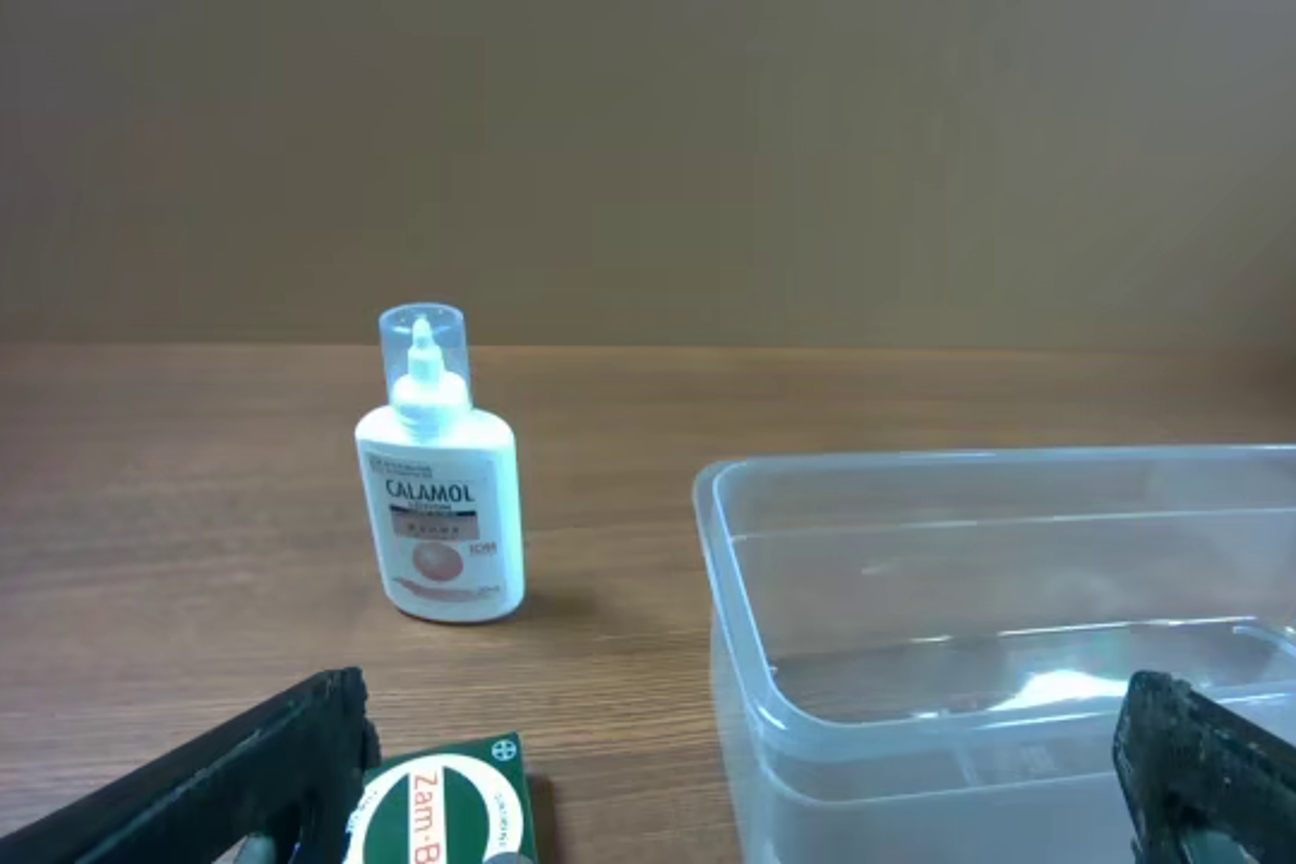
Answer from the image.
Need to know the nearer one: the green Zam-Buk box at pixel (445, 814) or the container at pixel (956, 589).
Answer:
the green Zam-Buk box
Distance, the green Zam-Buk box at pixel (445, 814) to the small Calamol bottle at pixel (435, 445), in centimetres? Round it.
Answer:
around 13 cm
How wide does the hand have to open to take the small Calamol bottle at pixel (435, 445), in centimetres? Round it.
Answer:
around 6 cm
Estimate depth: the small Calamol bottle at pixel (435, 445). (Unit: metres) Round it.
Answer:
around 0.29 m
